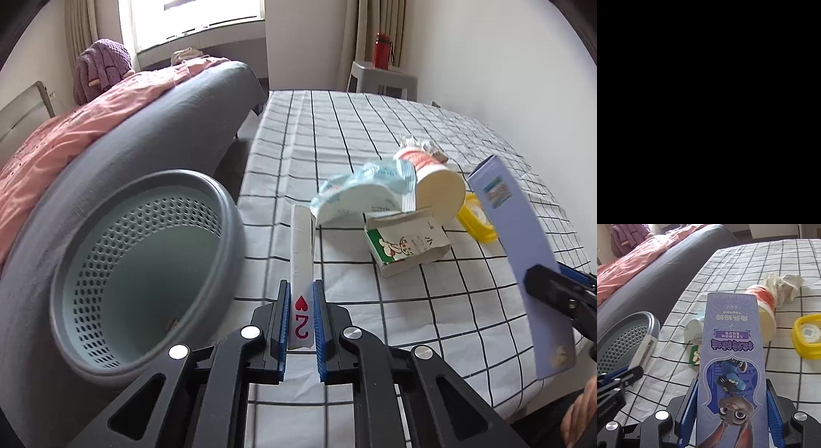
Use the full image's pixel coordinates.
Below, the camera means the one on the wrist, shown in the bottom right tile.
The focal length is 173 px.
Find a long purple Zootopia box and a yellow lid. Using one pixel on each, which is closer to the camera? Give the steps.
Long purple Zootopia box: pixel (733, 343), depth ≈ 11.9 cm
Yellow lid: pixel (815, 337), depth ≈ 21.4 cm
Compare the depths: 11.9 < 21.4
Closer to the camera: long purple Zootopia box
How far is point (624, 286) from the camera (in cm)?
59.1
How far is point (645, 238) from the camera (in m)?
1.542
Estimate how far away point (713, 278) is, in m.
0.432
